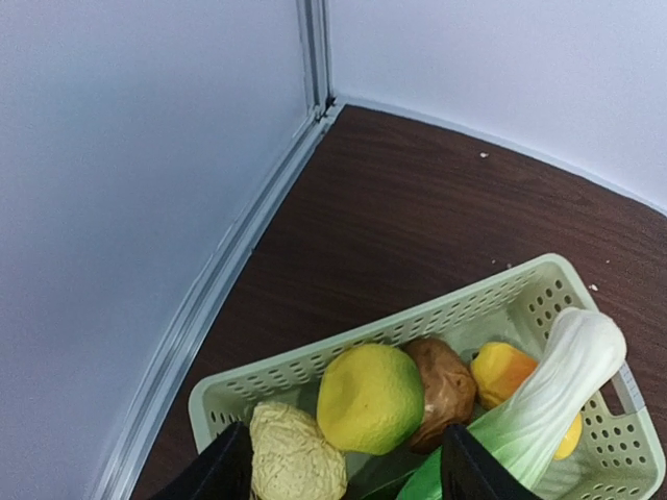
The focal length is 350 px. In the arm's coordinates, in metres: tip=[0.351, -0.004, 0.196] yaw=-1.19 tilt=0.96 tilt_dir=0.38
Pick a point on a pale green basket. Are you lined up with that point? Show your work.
Pale green basket: pixel (617, 463)
Where the gripper would land, going straight down: (346, 446)
Error right in the picture ≈ 0.221 m
Error up in the picture ≈ -0.044 m
Picture right, in the arm's axes = (cos(yaw), sin(yaw)) = (cos(-1.19), sin(-1.19)) = (0.372, -0.928)
Picture up, in the arm's axes = (-sin(yaw), cos(yaw)) = (0.928, 0.372)
Move = error right × picture right + error up × picture up = 0.221 × (0.372, -0.928) + (-0.044) × (0.928, 0.372) = (0.041, -0.221) m
Target = tip + move = (0.351, -0.004) + (0.041, -0.221) = (0.392, -0.225) m
Length of the move = √(0.041² + (-0.221)²) = 0.225 m
Lined up (within 0.02 m)? 0.225 ≥ 0.02, so no
